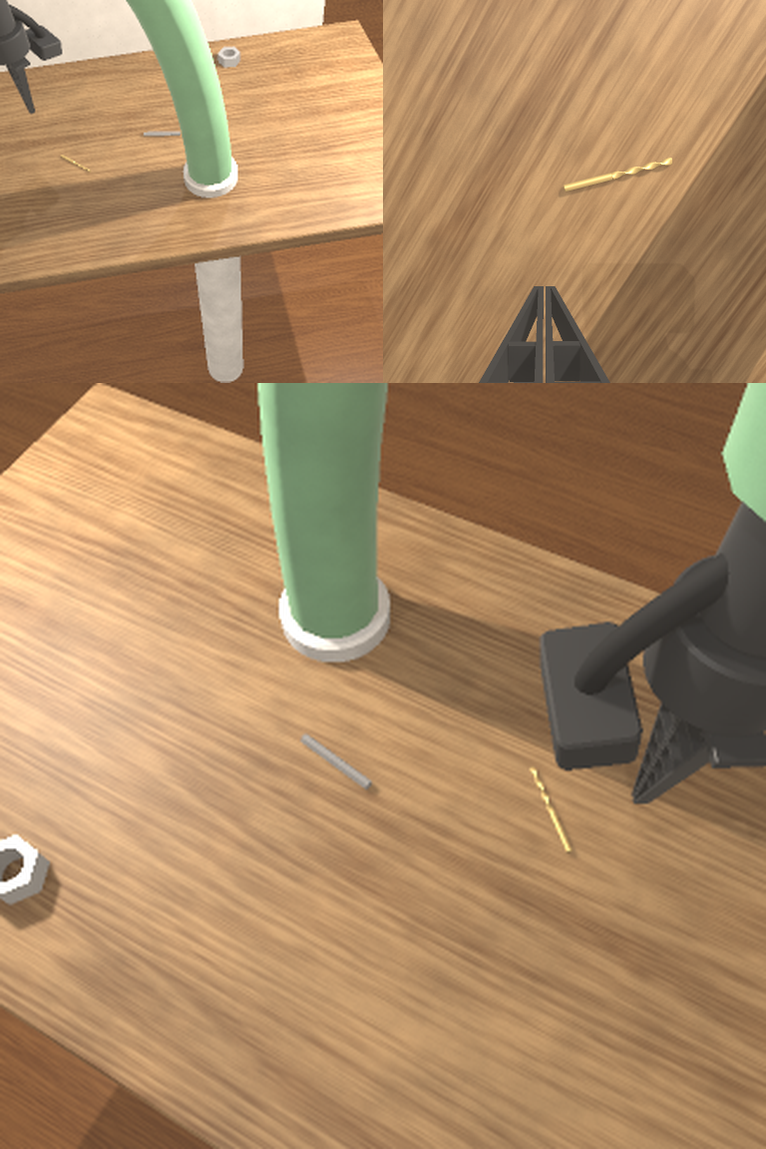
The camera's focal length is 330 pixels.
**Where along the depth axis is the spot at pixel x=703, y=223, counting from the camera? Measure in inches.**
Maybe 8.6 in.

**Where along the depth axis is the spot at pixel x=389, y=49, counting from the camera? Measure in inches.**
Maybe 7.4 in.

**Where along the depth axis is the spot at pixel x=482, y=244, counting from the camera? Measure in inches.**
Maybe 8.3 in.

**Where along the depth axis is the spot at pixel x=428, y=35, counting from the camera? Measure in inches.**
Maybe 7.5 in.

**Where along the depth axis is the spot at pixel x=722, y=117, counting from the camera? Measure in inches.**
Maybe 8.2 in.

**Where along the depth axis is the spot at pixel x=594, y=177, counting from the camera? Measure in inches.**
Maybe 8.1 in.

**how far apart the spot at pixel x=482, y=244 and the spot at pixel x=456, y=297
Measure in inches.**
Best guess: 1.6 in.

